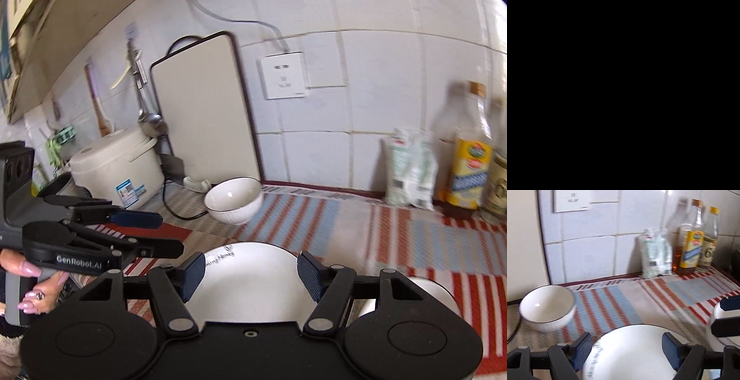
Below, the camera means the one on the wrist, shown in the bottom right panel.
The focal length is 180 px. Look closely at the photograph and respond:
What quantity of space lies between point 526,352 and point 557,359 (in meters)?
0.019

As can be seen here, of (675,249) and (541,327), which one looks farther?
(675,249)

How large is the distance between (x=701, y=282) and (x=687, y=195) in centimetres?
29.8

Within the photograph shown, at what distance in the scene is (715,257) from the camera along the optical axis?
0.738 m

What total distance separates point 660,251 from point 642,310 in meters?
0.213

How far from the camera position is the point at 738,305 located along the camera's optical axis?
7.56 inches

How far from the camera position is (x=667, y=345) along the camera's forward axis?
0.129 meters

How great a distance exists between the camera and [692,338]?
365 mm

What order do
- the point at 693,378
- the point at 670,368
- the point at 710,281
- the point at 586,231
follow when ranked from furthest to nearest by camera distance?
1. the point at 710,281
2. the point at 586,231
3. the point at 670,368
4. the point at 693,378

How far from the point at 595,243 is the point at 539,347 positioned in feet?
0.996

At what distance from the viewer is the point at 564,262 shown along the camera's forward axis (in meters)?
0.470

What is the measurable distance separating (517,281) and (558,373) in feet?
1.291

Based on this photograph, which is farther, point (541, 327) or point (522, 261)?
point (522, 261)

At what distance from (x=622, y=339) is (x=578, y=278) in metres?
0.270

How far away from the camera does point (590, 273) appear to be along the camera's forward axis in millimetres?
523

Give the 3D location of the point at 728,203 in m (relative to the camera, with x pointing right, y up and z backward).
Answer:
(0.439, 0.344, -0.603)

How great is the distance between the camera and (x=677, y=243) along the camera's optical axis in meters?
0.582

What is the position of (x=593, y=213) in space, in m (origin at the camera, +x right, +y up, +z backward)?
(-0.076, 0.184, -0.430)

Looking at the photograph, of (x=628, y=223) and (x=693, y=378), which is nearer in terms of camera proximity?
(x=693, y=378)

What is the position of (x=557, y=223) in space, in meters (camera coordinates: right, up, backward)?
(-0.162, 0.153, -0.403)

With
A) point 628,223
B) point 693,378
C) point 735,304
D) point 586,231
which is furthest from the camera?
point 628,223

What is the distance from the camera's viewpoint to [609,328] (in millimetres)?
377

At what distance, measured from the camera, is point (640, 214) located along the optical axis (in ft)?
1.597
